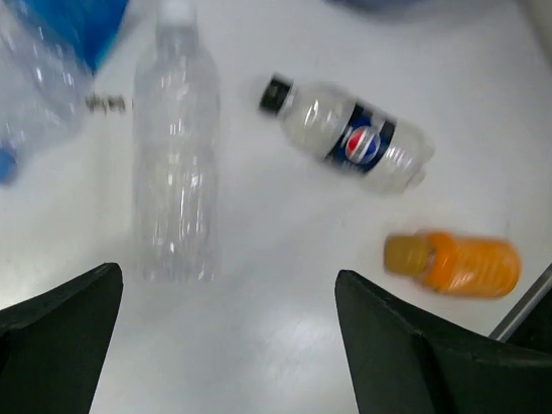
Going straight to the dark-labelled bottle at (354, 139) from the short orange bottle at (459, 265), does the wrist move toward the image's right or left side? Left
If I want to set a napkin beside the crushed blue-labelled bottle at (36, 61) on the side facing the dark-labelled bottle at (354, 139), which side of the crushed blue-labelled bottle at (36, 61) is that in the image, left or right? Right
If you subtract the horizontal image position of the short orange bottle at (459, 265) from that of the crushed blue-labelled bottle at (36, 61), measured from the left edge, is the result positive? No
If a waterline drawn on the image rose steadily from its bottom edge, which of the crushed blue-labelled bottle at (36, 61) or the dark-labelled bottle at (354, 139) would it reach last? The crushed blue-labelled bottle
